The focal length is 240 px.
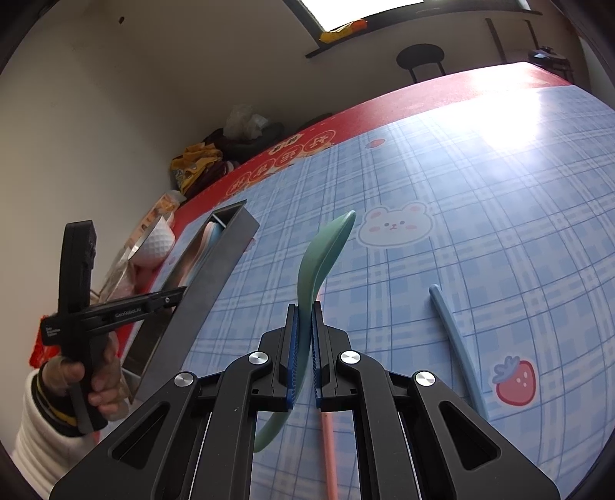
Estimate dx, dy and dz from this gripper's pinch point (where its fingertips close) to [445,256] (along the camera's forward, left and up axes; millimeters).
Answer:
(12, -96, 36)

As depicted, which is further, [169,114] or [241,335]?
[169,114]

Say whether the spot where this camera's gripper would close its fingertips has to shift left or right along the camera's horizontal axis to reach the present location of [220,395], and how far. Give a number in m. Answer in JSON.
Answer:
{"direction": "left", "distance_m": 0.025}

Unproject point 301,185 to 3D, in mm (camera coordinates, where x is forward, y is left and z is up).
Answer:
(329, 3, 100)

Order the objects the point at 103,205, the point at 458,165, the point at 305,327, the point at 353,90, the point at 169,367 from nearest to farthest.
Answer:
the point at 305,327 → the point at 458,165 → the point at 169,367 → the point at 103,205 → the point at 353,90

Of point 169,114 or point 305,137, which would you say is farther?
point 169,114

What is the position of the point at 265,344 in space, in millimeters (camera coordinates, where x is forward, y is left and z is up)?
(89, 15, -35)

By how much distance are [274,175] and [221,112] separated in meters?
1.073

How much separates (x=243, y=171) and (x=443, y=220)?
530mm

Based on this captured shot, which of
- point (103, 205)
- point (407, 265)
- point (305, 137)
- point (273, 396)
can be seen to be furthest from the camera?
point (103, 205)

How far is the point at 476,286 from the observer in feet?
0.381

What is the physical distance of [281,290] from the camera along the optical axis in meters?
0.214

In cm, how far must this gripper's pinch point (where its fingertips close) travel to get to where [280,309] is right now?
7.3

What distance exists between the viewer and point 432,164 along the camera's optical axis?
204 mm

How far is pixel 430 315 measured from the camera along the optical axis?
125 mm

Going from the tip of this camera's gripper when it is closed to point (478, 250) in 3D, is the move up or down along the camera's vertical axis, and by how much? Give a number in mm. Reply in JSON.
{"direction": "up", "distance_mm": 40}

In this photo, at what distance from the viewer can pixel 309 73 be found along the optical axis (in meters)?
0.942

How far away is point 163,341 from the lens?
0.669 ft

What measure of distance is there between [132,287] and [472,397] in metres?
0.640

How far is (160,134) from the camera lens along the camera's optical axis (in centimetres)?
95.7

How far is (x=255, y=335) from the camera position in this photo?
194mm

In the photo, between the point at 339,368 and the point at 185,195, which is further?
the point at 185,195

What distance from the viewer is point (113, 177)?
72.8 centimetres

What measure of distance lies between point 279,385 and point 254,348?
0.417ft

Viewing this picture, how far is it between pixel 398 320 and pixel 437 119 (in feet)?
0.940

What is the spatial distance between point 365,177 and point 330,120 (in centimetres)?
32.0

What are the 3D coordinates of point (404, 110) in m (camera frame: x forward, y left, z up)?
(0.322, -0.171, 0.245)
